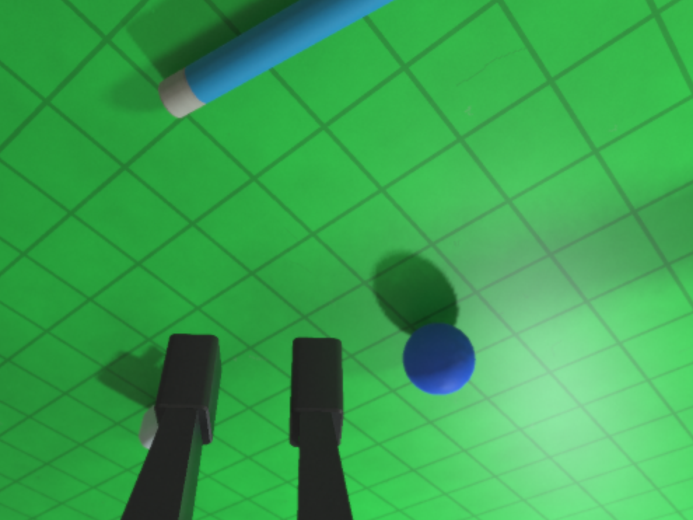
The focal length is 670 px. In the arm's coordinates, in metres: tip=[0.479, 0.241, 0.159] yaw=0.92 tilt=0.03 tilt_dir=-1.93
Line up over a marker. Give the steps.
Marker: pixel (283, 37)
Going straight down, the gripper lands at: (294, 54)
Gap right in the image ≈ -0.004 m
Gap up in the image ≈ 0.008 m
Image right, in the arm's axes = (cos(yaw), sin(yaw)) = (cos(0.92), sin(0.92)) = (0.606, 0.796)
Image up, in the arm's axes = (-sin(yaw), cos(yaw)) = (-0.796, 0.606)
Move = gap right × image right + gap up × image up = -0.004 × (0.606, 0.796) + 0.008 × (-0.796, 0.606) = (-0.009, 0.002) m
Goal = tip + move = (0.479, 0.241) + (-0.009, 0.002) = (0.470, 0.243) m
Length of the move = √((-0.009)² + 0.002²) = 0.009 m
Lined up before moving (within 0.02 m)? 0.009 < 0.02, so yes
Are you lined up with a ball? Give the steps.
Ball: pixel (438, 359)
Going straight down, the gripper lands at: (294, 54)
Gap right in the image ≈ 0.079 m
Gap up in the image ≈ -0.151 m
Image right, in the arm's axes = (cos(yaw), sin(yaw)) = (cos(0.92), sin(0.92)) = (0.606, 0.796)
Image up, in the arm's axes = (-sin(yaw), cos(yaw)) = (-0.796, 0.606)
Move = gap right × image right + gap up × image up = 0.079 × (0.606, 0.796) + (-0.151) × (-0.796, 0.606) = (0.168, -0.029) m
Goal = tip + move = (0.479, 0.241) + (0.168, -0.029) = (0.647, 0.212) m
Length of the move = √(0.168² + (-0.029)²) = 0.170 m
Lined up (within 0.02 m)? 0.170 ≥ 0.02, so no
